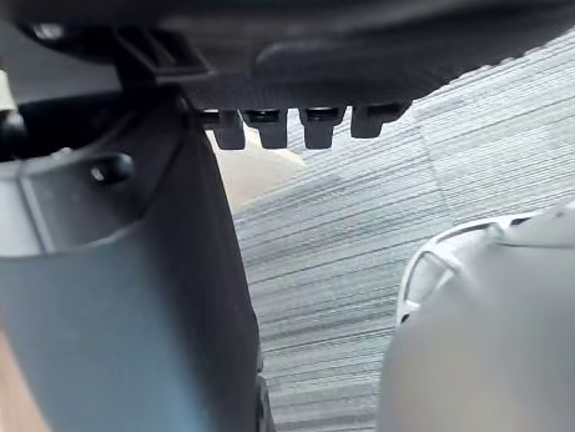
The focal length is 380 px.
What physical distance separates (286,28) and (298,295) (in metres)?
0.61

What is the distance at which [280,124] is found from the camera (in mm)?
110

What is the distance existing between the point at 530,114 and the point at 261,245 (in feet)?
1.46

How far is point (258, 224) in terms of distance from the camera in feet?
2.16

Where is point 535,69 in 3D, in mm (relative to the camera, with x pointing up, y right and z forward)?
(199, 337, 507)

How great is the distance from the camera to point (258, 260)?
0.66 meters

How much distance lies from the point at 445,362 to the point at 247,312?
0.06 metres

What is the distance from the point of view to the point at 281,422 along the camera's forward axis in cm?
65.3

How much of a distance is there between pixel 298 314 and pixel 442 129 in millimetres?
367

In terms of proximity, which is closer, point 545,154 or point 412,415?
point 412,415

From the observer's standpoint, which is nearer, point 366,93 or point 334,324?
point 366,93

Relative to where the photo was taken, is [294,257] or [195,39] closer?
[195,39]

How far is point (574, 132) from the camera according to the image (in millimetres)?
495

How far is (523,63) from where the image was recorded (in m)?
0.51

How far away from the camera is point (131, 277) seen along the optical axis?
5.3 cm

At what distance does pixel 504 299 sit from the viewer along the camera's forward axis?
125mm

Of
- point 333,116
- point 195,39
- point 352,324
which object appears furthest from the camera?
point 352,324

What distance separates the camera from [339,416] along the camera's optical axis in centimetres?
61.9

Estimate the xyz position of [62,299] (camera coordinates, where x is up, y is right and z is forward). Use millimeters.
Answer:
(-11, -30, 51)

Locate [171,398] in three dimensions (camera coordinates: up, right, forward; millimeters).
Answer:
(-29, -19, 62)

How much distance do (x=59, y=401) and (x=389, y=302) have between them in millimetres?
570

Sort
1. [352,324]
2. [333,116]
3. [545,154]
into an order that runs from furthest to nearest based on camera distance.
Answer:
[352,324], [545,154], [333,116]

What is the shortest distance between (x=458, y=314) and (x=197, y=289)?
89mm
